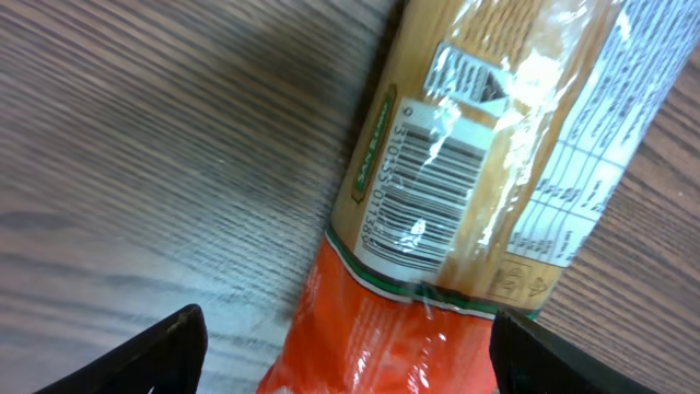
Whats the length of the barcode at [423, 196]
Answer in centimeters. Leave out the unit.
3.8
What's the camera's distance to the barcode at [423, 196]? Answer in centimeters. Leave out the unit.
9.8
teleop here, will the barcode at [423, 196] fit between the pads at 4.5 cm open? (yes/no)
Yes
